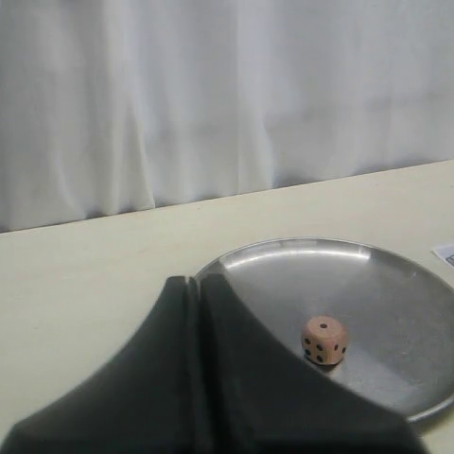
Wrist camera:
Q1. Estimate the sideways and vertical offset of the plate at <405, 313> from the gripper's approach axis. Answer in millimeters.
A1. It's 187 mm right and 167 mm down.

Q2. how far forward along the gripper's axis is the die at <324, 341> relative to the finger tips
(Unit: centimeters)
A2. Still 20 cm.

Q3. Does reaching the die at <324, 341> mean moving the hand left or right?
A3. Right, that's it.

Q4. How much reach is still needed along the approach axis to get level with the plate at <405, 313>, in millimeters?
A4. 260 mm along the approach axis.

